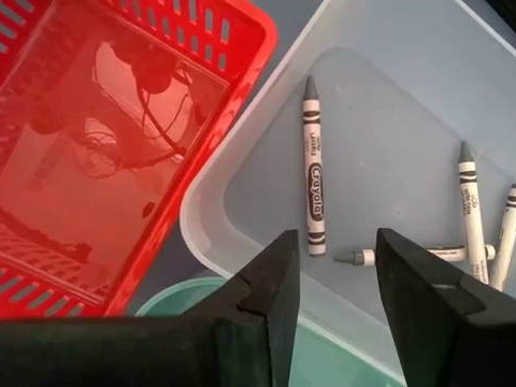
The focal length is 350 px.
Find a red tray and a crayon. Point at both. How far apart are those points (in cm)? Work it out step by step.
Red tray: pixel (108, 84), depth ≈ 16.1 cm
Crayon: pixel (311, 98), depth ≈ 17.2 cm
Offset in the image plane ≈ 9.4 cm
Depth offset = 17.2 − 16.1 = 1.1 cm
Straight-line distance = √(offset in the image plane² + depth offset²) = √(9.4² + 1.1²) = 9.5 cm
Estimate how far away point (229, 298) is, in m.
0.065
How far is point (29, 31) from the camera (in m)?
0.151
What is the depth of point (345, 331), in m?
0.183
